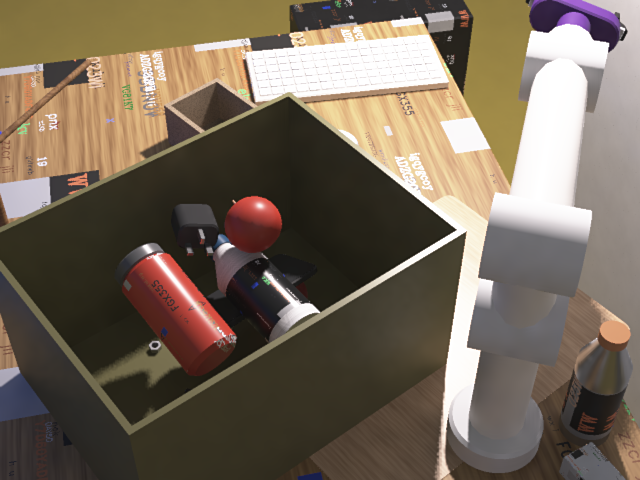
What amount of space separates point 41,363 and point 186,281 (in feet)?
0.56

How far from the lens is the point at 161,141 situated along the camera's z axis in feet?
4.86

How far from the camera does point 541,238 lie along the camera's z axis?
86.3 cm

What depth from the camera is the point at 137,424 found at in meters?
0.87

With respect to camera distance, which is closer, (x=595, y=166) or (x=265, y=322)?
(x=265, y=322)

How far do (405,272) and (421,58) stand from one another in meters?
0.68

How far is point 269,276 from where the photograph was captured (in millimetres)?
1092

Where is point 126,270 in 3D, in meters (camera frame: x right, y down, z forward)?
(-0.205, 0.032, 1.074)

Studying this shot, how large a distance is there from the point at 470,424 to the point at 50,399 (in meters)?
0.46

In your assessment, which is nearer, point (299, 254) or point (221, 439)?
point (221, 439)

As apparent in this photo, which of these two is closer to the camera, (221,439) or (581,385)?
(221,439)

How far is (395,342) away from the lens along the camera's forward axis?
1.08m

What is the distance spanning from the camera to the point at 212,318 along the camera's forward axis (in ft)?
3.46

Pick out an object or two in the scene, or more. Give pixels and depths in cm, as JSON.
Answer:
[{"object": "bottle", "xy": [597, 386], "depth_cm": 104.0}]

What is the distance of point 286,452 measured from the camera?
1064mm

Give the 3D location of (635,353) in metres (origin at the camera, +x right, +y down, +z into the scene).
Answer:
(0.528, 0.190, 1.697)

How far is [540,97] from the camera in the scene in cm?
105.3

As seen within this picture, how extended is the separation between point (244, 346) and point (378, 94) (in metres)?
0.53
